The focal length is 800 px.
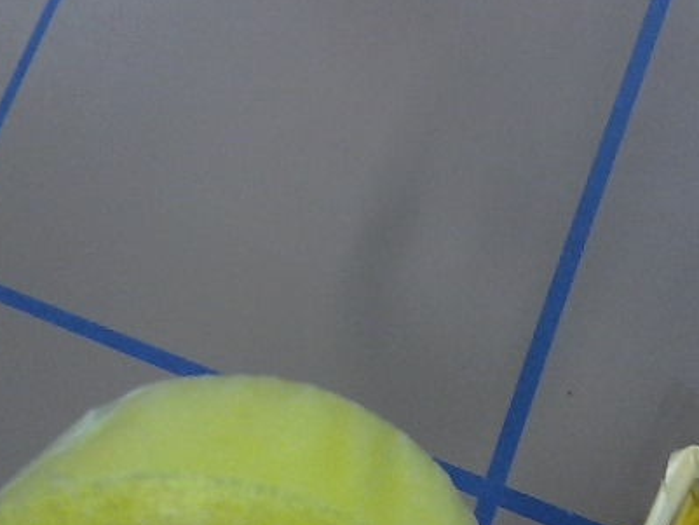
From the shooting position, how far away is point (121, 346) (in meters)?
0.505

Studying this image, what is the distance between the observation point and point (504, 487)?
1.293 feet

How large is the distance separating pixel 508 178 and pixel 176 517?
38.0 centimetres

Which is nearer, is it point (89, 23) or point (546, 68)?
point (546, 68)

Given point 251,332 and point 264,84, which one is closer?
point 251,332

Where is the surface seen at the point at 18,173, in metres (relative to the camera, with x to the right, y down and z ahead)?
(-0.242, -0.065, 0.602)

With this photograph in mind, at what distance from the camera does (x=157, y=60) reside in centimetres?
58.7

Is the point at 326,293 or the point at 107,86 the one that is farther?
the point at 107,86

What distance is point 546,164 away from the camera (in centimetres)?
44.6

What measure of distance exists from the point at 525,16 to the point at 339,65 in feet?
0.400

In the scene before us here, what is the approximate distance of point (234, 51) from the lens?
562 mm

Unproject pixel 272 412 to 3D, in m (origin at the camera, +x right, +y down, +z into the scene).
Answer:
(-0.011, 0.022, 0.120)

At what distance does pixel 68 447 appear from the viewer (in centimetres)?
11.3

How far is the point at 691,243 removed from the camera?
0.402m

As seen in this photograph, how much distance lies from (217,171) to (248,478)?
444mm

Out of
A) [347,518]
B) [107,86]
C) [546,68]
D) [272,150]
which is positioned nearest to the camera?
[347,518]

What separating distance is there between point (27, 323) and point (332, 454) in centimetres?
47.1

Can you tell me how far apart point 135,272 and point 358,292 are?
0.517 ft

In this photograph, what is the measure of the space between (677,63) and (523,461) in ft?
0.769

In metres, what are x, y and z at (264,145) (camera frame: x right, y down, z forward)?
(-0.055, -0.075, 0.524)

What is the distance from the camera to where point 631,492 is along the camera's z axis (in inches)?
14.64

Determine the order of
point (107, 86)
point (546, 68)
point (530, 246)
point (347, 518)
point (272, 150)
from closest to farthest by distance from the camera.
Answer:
point (347, 518) < point (530, 246) < point (546, 68) < point (272, 150) < point (107, 86)

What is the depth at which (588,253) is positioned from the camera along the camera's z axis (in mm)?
420
